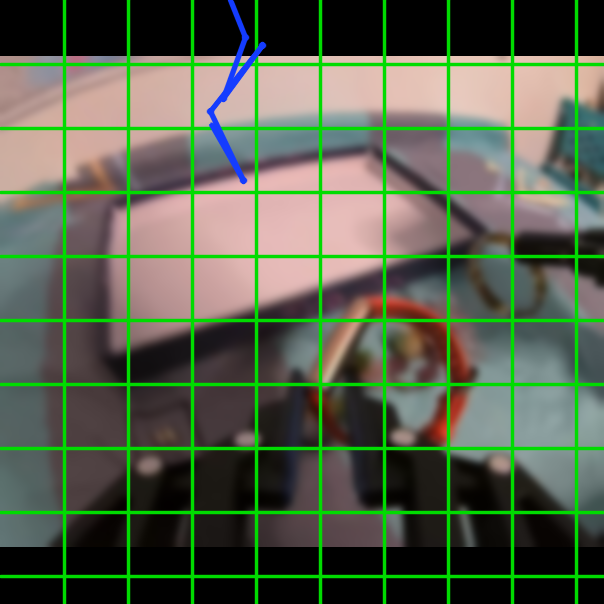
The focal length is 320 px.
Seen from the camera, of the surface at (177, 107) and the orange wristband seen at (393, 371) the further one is the surface at (177, 107).
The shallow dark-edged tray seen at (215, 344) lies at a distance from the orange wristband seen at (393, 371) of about 11 centimetres.
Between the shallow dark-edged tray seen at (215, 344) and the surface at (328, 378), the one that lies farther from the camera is the shallow dark-edged tray seen at (215, 344).
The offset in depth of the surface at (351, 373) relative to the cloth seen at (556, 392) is -5 centimetres.
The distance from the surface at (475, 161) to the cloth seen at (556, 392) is 38 centimetres.
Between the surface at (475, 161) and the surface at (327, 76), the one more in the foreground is the surface at (327, 76).
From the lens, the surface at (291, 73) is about 33 centimetres away.
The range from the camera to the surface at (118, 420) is 16 centimetres.
